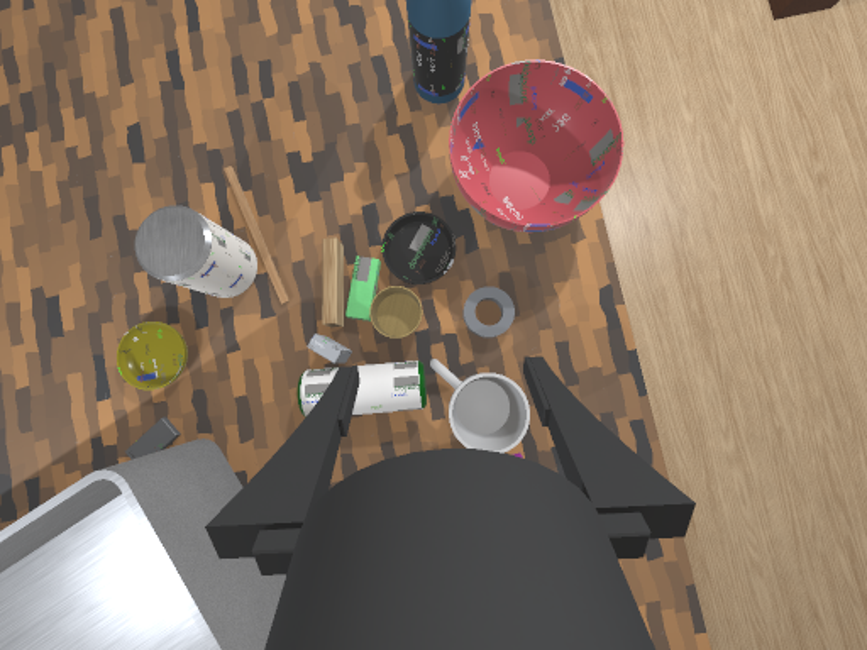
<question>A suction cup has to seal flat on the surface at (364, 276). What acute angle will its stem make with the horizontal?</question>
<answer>89 degrees.</answer>
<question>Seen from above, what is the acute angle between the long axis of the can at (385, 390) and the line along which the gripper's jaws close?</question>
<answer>2 degrees.</answer>
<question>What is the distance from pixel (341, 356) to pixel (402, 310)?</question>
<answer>89 mm.</answer>
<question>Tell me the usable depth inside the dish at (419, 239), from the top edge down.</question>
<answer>13 mm.</answer>
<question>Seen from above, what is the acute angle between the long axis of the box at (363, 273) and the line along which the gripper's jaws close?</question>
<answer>78 degrees.</answer>
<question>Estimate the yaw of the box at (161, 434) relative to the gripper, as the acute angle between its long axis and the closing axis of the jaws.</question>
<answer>40 degrees.</answer>
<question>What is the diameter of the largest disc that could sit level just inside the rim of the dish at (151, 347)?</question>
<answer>75 mm.</answer>
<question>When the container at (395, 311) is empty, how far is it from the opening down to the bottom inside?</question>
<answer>30 mm.</answer>
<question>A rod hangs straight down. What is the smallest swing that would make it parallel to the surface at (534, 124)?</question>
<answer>42 degrees.</answer>
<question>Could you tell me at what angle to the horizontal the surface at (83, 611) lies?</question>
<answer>0 degrees.</answer>
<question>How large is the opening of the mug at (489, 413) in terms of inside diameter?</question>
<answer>73 mm.</answer>
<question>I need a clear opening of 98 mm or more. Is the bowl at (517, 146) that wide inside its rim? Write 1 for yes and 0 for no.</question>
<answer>1</answer>
